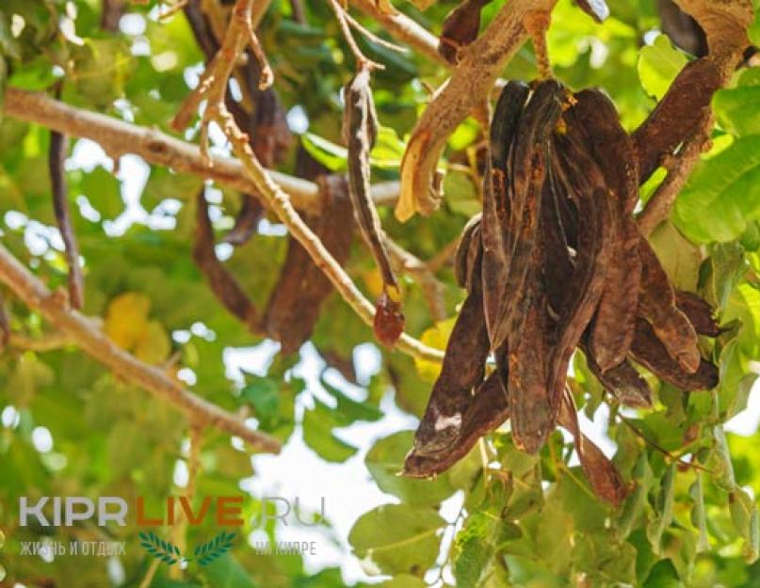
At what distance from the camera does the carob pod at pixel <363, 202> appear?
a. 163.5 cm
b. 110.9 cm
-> b. 110.9 cm
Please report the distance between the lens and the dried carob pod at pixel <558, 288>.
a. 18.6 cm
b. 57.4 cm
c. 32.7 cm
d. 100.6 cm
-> d. 100.6 cm
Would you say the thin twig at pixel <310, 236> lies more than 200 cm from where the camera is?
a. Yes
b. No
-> b. No
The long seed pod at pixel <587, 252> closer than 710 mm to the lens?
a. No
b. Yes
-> a. No
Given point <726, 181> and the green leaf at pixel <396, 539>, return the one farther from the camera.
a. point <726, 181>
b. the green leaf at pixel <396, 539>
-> b. the green leaf at pixel <396, 539>
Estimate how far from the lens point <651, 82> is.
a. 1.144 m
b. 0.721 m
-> a. 1.144 m
